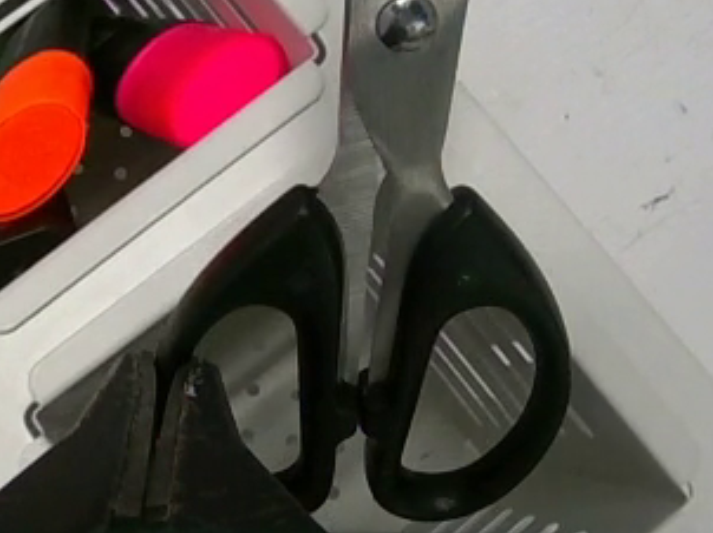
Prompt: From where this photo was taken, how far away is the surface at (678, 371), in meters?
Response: 0.162 m.

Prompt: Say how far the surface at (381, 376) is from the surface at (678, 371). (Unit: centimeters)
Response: 5.2 cm.

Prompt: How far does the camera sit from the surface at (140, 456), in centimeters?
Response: 9.9 cm.

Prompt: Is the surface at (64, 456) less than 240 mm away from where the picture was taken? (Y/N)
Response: Y.

